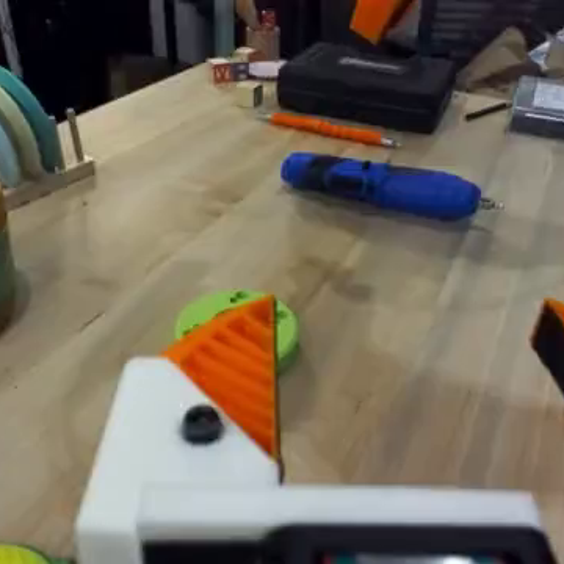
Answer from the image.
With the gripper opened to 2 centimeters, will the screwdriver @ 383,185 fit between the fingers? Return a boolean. False
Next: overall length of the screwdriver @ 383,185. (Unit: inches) 8.2 inches
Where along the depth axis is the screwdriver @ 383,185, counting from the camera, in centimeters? 58.0 centimeters
